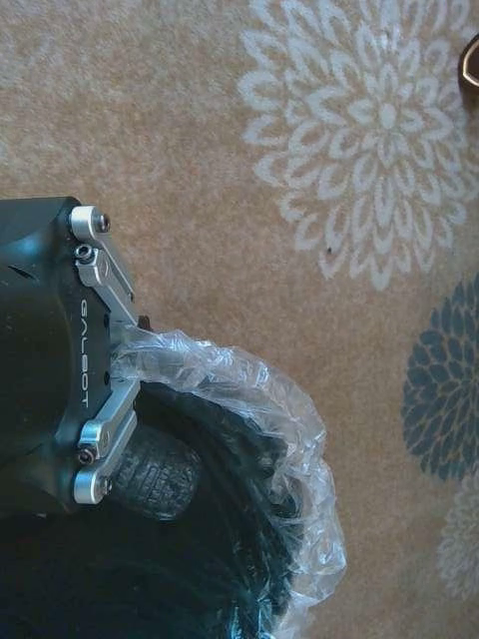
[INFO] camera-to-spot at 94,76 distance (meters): 0.361
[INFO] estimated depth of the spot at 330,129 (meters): 0.487
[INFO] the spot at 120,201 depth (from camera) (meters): 0.390
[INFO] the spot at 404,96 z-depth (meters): 0.532
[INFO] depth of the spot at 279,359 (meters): 0.508
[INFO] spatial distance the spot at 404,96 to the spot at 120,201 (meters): 0.419
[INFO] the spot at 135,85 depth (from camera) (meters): 0.378
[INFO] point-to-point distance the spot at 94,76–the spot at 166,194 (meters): 0.121
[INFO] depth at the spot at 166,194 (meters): 0.409
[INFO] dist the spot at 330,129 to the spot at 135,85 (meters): 0.243
